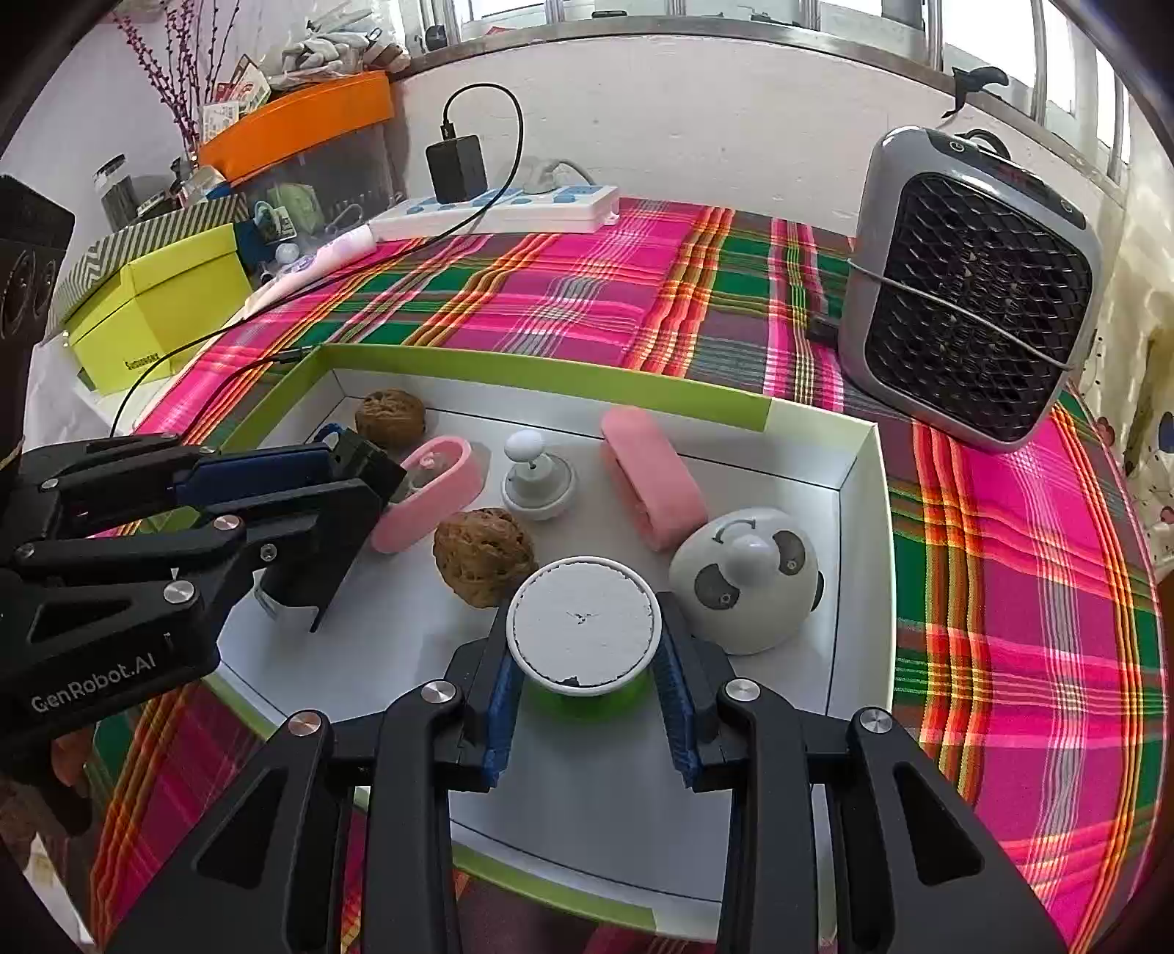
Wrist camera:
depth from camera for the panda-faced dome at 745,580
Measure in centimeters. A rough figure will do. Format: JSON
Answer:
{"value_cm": 11}
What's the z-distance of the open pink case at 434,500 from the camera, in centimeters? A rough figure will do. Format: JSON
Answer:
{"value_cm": 15}
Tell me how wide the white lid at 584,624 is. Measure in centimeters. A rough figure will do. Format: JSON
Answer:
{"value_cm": 3}
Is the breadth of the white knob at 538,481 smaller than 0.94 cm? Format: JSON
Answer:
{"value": false}
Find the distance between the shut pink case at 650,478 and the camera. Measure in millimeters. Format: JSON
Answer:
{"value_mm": 133}
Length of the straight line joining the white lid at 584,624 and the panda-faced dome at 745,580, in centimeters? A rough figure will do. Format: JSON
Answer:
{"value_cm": 4}
